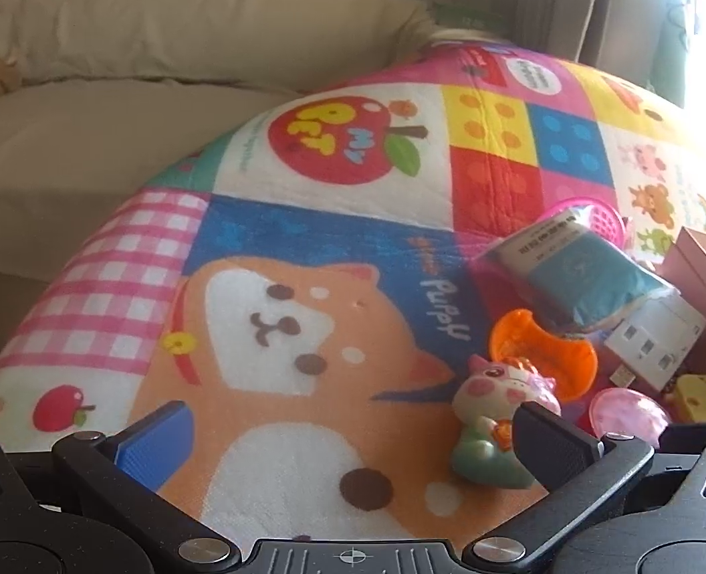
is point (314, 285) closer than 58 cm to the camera Yes
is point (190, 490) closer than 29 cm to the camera Yes
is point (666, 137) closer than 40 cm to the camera No
